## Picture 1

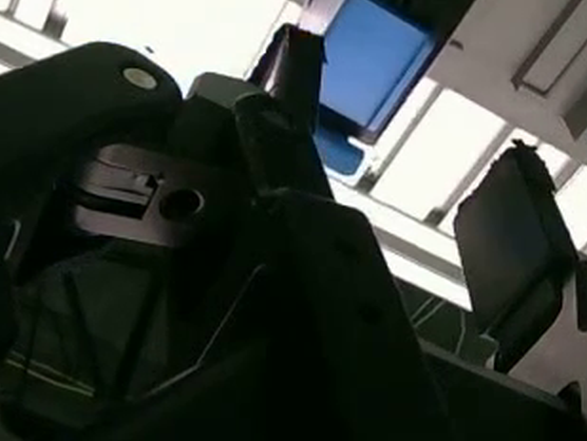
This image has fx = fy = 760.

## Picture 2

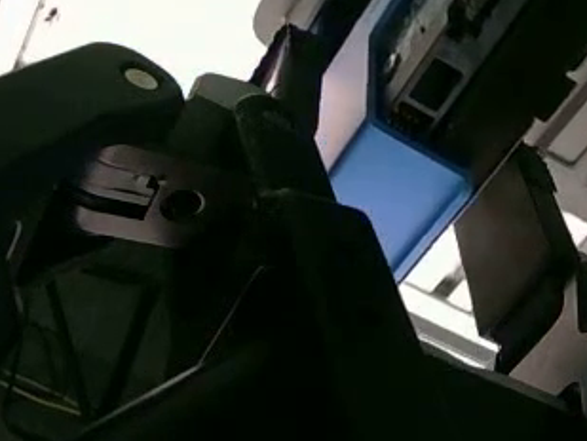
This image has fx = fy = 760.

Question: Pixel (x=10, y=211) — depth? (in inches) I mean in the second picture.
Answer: Roughly 3.2 inches.

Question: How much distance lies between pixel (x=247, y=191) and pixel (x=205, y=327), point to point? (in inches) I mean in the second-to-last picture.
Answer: Straight line: 0.7 inches.

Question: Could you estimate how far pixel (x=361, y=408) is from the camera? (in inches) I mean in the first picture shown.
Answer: Somewhere near 2.7 inches.

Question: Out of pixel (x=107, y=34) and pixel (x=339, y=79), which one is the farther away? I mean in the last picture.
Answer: pixel (x=107, y=34)

